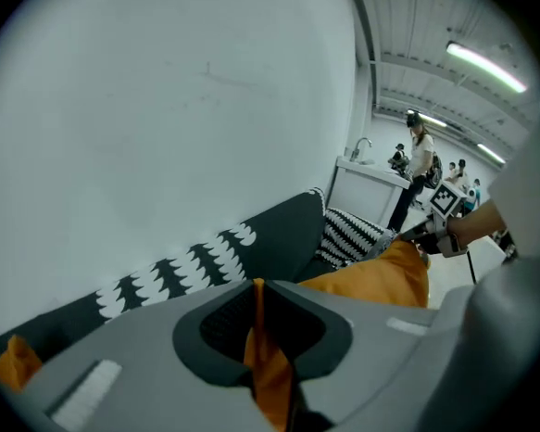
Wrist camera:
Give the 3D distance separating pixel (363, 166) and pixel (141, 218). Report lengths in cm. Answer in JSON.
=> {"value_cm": 113.7}
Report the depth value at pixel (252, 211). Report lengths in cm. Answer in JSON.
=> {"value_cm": 39.2}
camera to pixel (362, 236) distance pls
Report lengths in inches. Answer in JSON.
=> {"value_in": 22.7}
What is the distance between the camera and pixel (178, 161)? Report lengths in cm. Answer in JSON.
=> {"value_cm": 20.3}
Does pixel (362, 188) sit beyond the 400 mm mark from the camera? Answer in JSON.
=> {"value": true}
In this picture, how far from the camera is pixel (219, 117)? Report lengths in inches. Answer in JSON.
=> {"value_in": 9.1}
